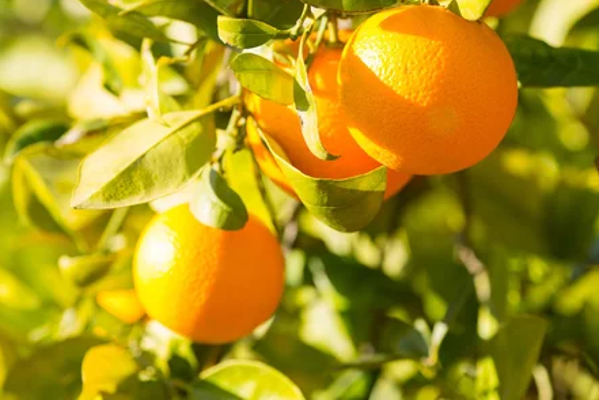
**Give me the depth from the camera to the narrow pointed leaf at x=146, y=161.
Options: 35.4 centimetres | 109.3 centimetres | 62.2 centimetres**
62.2 centimetres

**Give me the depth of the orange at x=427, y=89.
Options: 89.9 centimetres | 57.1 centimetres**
57.1 centimetres

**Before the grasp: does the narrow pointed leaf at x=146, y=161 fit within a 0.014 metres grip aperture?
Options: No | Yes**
No

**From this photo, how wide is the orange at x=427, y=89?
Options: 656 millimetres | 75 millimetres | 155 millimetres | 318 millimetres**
75 millimetres

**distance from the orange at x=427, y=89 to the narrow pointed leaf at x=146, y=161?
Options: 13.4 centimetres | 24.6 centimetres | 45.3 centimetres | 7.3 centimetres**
13.4 centimetres

